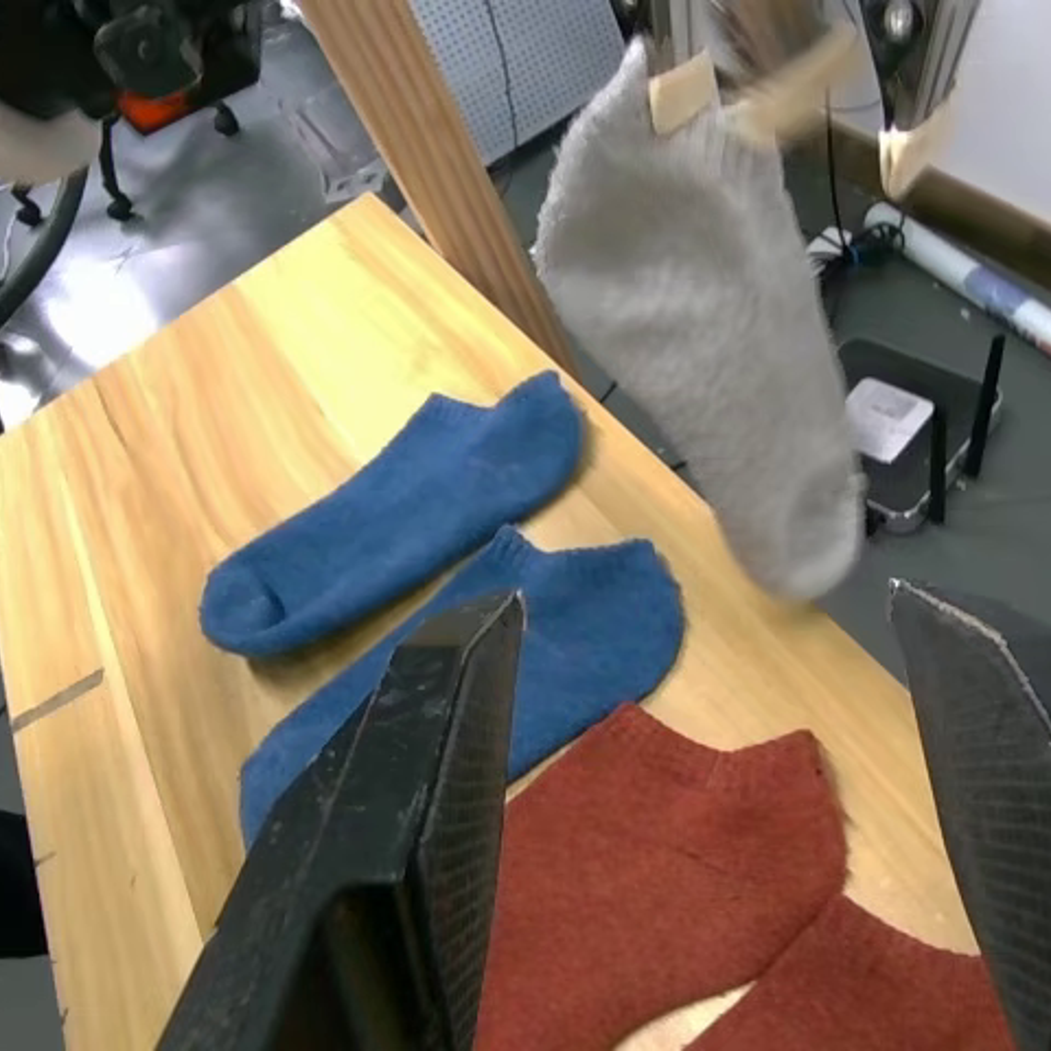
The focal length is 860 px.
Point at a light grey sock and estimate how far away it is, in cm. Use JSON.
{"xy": [671, 252], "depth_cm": 20.6}
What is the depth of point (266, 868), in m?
0.060
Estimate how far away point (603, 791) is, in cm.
27.6
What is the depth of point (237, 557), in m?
0.371
